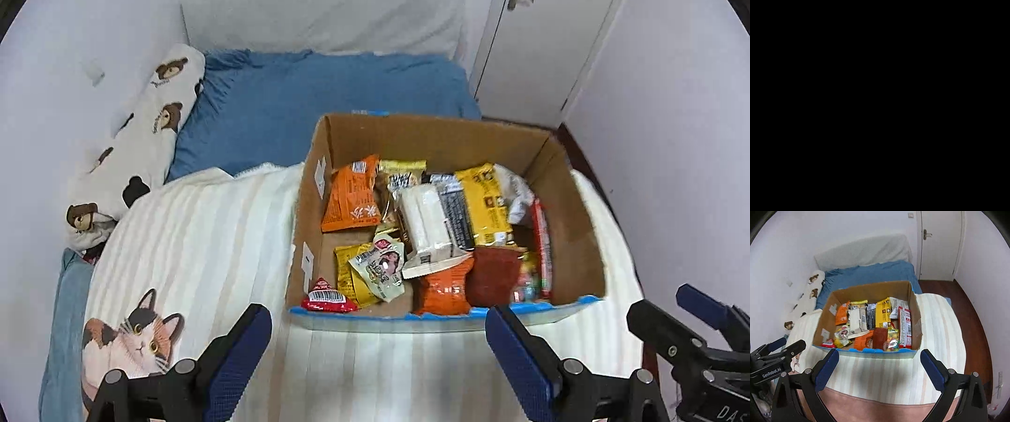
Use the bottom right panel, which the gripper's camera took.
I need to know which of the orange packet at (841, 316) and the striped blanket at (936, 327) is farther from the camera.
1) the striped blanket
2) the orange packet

2)

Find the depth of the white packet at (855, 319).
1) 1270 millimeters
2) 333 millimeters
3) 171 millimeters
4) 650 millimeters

2)

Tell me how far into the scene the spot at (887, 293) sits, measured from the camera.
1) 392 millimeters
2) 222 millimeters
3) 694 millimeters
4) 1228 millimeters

1)

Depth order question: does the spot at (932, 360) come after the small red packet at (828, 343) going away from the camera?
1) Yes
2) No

2)

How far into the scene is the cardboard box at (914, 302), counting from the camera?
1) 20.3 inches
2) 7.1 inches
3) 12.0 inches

3)

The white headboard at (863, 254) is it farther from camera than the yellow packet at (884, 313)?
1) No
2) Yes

2)

